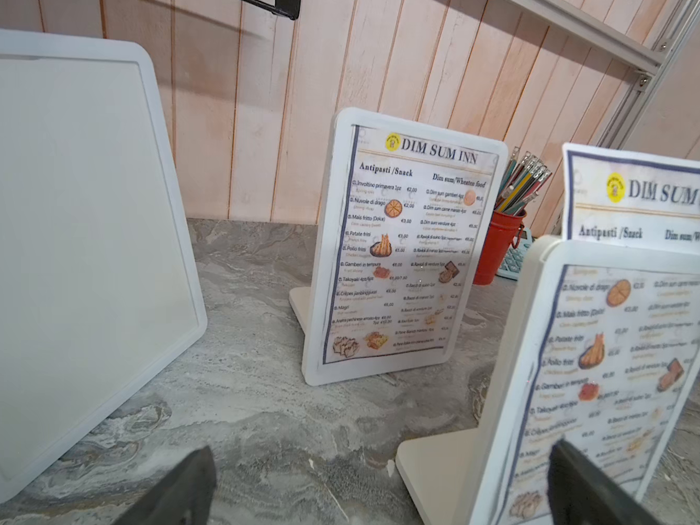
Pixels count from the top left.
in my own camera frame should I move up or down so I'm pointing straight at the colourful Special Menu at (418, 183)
up
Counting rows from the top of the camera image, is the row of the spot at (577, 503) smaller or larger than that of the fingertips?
larger
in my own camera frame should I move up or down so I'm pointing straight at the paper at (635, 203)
up
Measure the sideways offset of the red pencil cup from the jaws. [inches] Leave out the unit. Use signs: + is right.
+6.9
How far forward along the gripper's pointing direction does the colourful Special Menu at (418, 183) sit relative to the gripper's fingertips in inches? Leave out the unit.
8.0
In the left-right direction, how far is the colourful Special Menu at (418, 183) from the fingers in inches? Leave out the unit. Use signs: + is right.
+1.2
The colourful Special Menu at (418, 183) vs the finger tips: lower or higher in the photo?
higher
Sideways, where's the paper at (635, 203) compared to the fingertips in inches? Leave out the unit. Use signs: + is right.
+4.2
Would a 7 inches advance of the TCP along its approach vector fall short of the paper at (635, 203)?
no
